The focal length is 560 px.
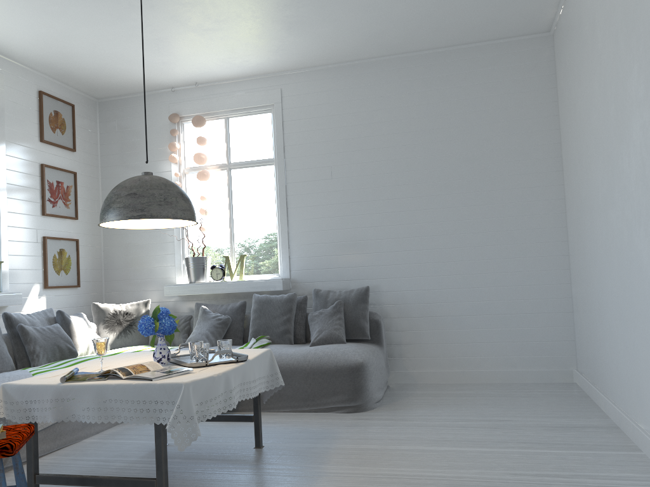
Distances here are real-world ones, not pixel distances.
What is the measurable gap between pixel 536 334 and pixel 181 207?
4.14 meters

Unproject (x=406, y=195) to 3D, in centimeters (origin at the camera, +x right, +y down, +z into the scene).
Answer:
(91, -65, 630)

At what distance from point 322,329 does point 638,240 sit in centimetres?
306

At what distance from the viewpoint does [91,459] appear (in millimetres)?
3983

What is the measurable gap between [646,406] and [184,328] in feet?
15.2

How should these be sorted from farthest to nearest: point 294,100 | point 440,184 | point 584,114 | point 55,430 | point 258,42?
point 294,100 > point 440,184 > point 258,42 > point 584,114 > point 55,430

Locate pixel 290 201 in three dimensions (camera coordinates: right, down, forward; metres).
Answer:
(-0.41, -0.62, 6.63)

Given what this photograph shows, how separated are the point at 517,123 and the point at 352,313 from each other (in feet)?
8.83

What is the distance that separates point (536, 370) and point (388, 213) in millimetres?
2297

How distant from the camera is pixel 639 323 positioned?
11.6ft

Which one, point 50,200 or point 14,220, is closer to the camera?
point 14,220

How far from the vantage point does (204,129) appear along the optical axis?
702 cm

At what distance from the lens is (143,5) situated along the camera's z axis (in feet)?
16.2

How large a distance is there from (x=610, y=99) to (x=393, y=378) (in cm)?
361

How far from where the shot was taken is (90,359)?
5253mm

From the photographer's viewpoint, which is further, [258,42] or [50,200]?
[50,200]

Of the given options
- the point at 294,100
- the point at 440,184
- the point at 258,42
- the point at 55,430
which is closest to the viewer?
the point at 55,430

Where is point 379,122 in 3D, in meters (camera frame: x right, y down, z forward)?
(0.62, -1.49, 6.40)

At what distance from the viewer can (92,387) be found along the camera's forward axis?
9.34ft

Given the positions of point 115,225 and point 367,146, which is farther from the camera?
point 367,146

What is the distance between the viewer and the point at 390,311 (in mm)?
6300

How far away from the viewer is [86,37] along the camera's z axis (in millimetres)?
5509

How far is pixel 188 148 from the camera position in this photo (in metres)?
7.06
